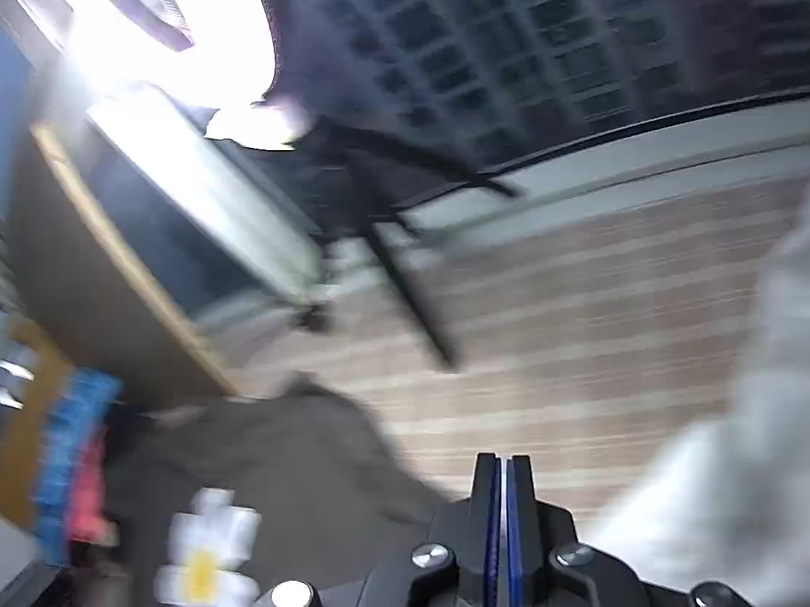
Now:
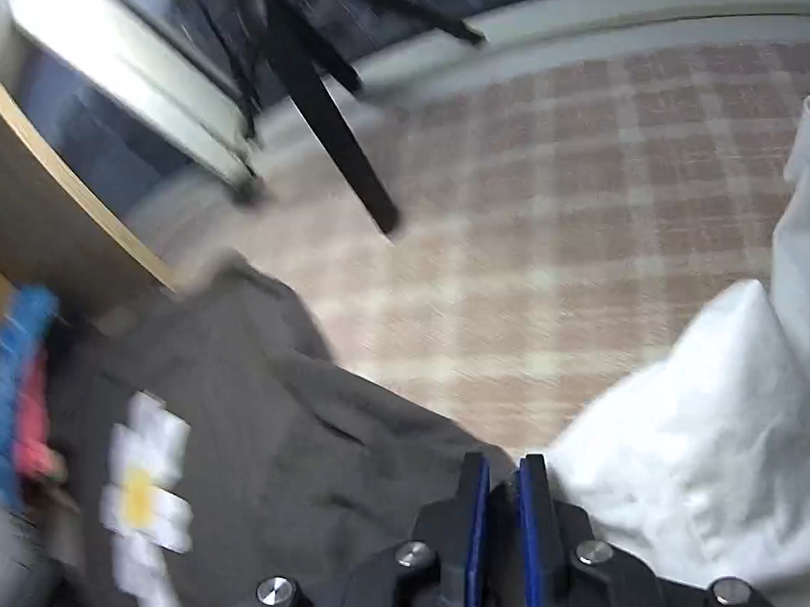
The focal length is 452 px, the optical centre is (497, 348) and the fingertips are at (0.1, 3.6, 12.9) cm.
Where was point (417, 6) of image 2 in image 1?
[471, 166]
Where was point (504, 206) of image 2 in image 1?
[538, 350]
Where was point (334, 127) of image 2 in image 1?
[397, 263]
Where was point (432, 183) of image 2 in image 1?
[480, 328]
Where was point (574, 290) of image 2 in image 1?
[596, 420]
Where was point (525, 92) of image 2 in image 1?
[561, 243]
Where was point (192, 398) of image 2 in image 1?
[262, 492]
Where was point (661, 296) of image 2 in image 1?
[665, 422]
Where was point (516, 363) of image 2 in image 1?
[548, 478]
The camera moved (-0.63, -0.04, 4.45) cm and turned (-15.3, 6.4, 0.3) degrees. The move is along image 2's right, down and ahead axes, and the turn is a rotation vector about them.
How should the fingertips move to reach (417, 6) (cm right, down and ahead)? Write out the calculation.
Same point in image 1: (471, 166)
Lens distortion: too large to triangulate
Depth by eye ≈ 21.7 cm
Right of the camera ≈ -5.0 cm
Down from the camera ≈ -21.3 cm
From the fingertips = (right, down, depth) - fingertips = (-5.0, -21.3, 21.7) - (0.1, 3.6, 12.9) = (-5.1, -24.9, 8.8) cm
Is that point where the fingertips would close? no
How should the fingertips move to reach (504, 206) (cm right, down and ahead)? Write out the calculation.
Same point in image 1: (538, 350)
Lens distortion: too large to triangulate
Depth by eye ≈ 20.3 cm
Right of the camera ≈ 0.3 cm
Down from the camera ≈ -6.7 cm
From the fingertips = (right, down, depth) - fingertips = (0.3, -6.7, 20.3) - (0.1, 3.6, 12.9) = (0.2, -10.3, 7.4) cm
Is that point where the fingertips would close? no
